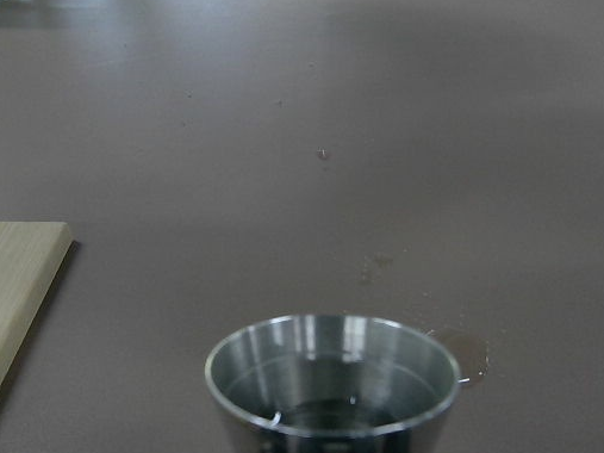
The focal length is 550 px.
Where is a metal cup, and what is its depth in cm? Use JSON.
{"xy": [335, 402], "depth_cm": 12.9}
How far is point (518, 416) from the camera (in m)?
0.291
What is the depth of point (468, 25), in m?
0.686
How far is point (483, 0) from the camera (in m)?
0.751
